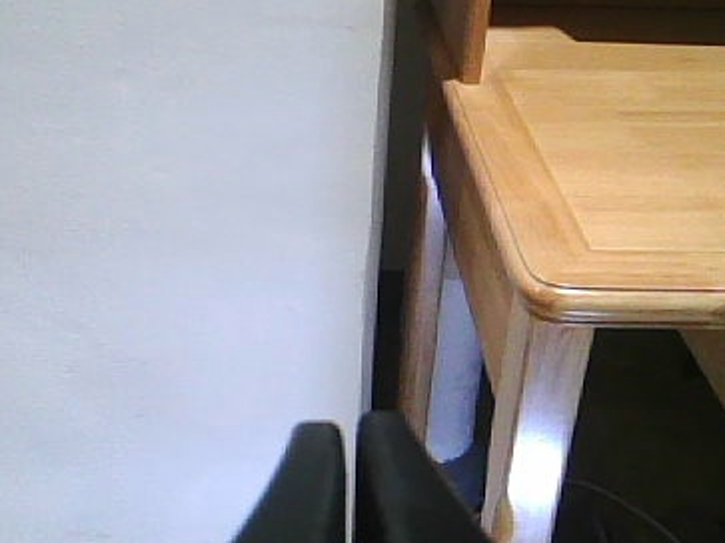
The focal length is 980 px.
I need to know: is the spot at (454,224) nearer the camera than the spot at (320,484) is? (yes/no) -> No
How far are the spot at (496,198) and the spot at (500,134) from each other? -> 4 inches
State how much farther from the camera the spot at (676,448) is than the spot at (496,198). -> 36 inches
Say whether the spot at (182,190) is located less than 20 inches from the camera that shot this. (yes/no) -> No
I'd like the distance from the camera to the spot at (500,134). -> 27 inches
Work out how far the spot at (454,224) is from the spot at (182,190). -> 9 inches
